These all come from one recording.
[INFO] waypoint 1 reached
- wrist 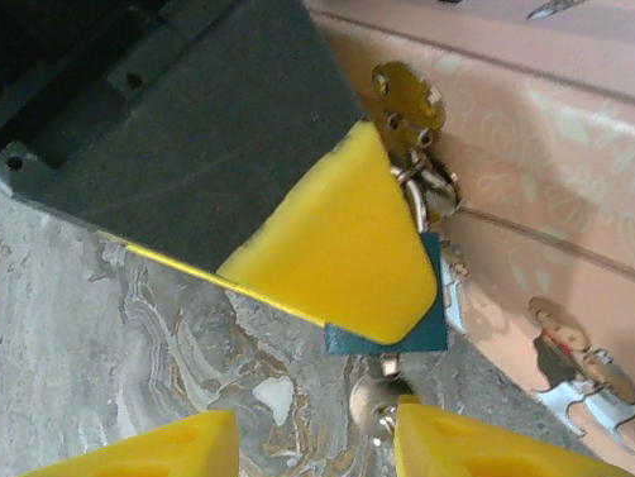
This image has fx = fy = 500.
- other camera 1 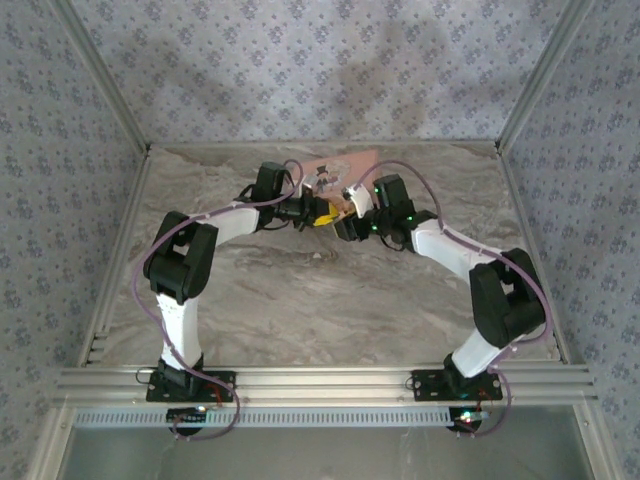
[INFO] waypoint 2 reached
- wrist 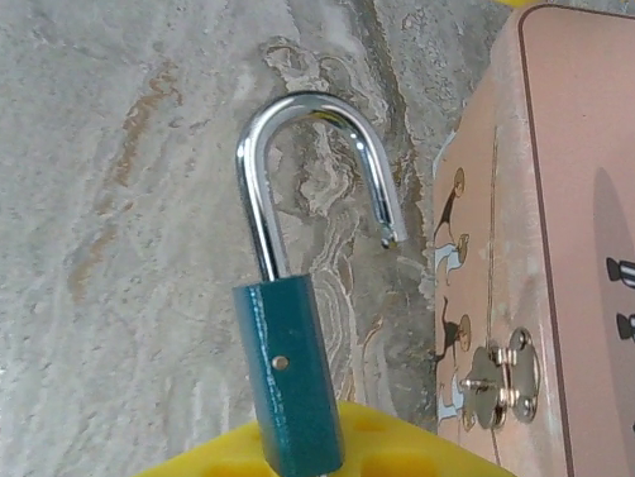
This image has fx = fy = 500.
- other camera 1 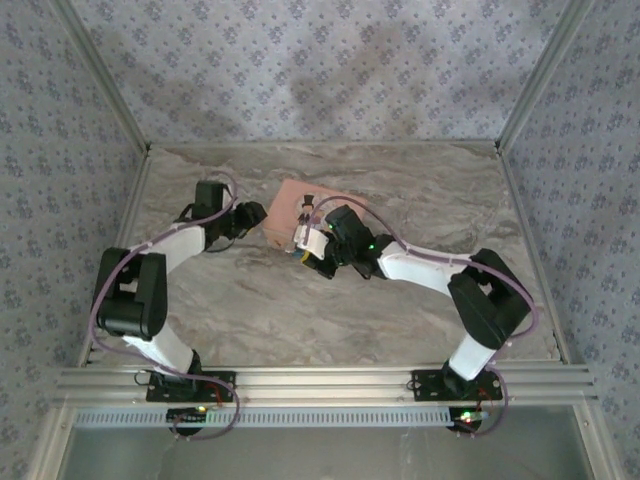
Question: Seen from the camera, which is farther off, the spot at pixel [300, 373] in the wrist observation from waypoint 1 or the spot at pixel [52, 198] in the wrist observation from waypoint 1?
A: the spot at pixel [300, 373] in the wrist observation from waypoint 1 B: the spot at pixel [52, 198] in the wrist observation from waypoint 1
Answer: A: the spot at pixel [300, 373] in the wrist observation from waypoint 1

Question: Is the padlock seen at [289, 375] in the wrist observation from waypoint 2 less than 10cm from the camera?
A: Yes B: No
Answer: A: Yes

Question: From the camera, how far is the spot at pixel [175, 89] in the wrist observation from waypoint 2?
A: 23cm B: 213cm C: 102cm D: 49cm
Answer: A: 23cm

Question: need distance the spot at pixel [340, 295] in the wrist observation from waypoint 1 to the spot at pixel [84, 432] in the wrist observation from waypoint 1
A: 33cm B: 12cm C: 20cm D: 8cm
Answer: C: 20cm

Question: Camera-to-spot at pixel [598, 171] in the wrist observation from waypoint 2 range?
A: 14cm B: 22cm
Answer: A: 14cm

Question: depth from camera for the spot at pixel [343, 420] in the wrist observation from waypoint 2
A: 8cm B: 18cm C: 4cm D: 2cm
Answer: A: 8cm

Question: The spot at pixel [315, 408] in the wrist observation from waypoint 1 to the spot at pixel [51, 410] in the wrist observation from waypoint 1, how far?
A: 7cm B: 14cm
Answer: B: 14cm

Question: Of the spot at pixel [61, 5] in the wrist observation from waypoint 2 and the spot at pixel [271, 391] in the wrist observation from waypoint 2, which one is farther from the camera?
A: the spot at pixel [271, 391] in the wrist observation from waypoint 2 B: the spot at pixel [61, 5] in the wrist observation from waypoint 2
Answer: B: the spot at pixel [61, 5] in the wrist observation from waypoint 2

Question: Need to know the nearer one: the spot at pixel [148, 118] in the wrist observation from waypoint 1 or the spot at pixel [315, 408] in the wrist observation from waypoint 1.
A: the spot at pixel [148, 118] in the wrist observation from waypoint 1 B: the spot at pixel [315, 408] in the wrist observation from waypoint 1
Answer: A: the spot at pixel [148, 118] in the wrist observation from waypoint 1

